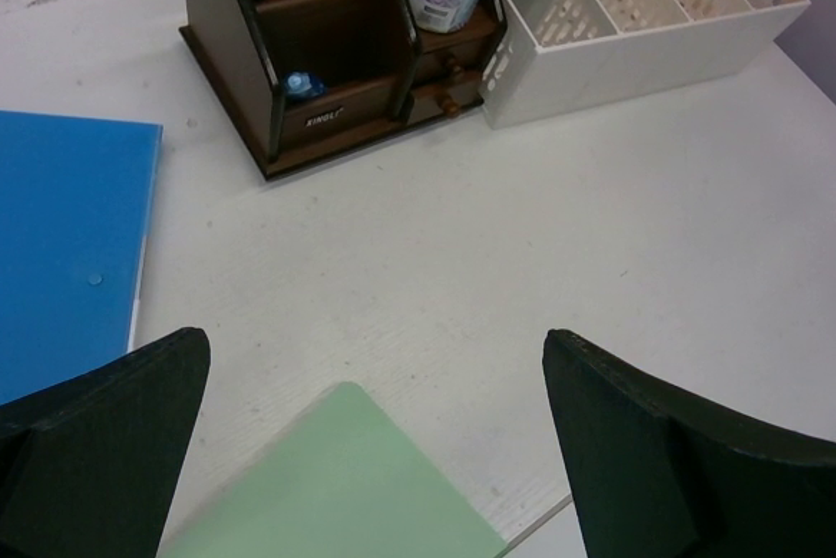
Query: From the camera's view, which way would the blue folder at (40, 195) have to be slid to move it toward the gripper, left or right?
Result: right
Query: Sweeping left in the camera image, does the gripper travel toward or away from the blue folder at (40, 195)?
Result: toward
